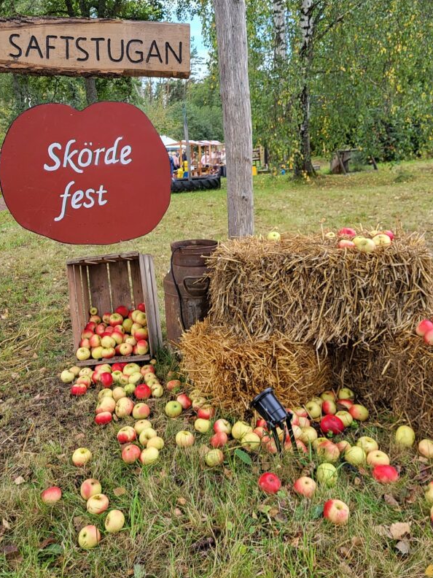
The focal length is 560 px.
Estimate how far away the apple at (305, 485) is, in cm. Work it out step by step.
Edge pixels: (293, 487), (317, 487)
Actual span ~ 7.7 cm
Apparent span = 317 - 293 = 24 px
Depth = focal length * actual span / apparent span = 560 * 7.7 / 24 = 179.7 cm
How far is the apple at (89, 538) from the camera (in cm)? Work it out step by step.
Edge pixels: (89, 525), (89, 549)
Actual span ~ 7.4 cm
Apparent span = 549 - 525 = 24 px
Depth = focal length * actual span / apparent span = 560 * 7.4 / 24 = 172.7 cm
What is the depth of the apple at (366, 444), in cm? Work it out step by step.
Edge pixels: (356, 444), (378, 445)
Actual span ~ 8.2 cm
Apparent span = sqrt((378 - 356)**2 + (445 - 444)**2) = 22 px
Depth = focal length * actual span / apparent span = 560 * 8.2 / 22 = 208.7 cm
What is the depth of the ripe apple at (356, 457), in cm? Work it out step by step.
Edge pixels: (343, 456), (366, 456)
Actual span ~ 8.3 cm
Apparent span = 366 - 343 = 23 px
Depth = focal length * actual span / apparent span = 560 * 8.3 / 23 = 202.1 cm
